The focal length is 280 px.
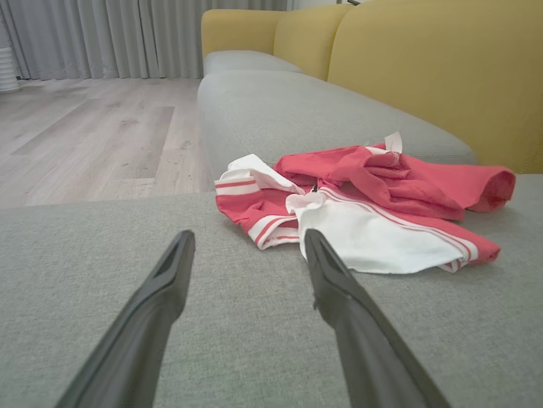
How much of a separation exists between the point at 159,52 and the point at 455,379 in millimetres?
3619

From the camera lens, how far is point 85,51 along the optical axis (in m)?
2.815

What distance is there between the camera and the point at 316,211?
0.249 metres

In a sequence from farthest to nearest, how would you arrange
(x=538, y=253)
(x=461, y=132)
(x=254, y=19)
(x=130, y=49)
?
1. (x=130, y=49)
2. (x=254, y=19)
3. (x=461, y=132)
4. (x=538, y=253)

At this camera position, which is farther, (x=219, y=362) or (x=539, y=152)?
(x=539, y=152)

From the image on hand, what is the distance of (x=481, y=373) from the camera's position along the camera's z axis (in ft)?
0.510

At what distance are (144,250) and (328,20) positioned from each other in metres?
1.629

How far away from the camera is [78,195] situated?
3.133 ft

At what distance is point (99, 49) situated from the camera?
9.302ft

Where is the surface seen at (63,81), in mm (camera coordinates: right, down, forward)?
(-2171, -1282, 2711)

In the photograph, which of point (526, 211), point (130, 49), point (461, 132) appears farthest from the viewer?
point (130, 49)

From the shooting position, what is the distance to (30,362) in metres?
0.139

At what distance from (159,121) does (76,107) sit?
0.756m

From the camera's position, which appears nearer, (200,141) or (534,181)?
(534,181)

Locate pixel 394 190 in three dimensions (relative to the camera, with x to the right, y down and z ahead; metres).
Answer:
(0.122, -0.013, 0.285)

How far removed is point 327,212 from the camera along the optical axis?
0.840 feet

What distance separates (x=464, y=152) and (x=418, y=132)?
0.377ft

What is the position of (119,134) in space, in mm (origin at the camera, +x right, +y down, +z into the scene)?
(-861, -394, 1509)

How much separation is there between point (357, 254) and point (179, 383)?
0.156 meters

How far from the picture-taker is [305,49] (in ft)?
5.647

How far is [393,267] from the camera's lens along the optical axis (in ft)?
0.717

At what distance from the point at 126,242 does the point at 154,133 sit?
1500 mm
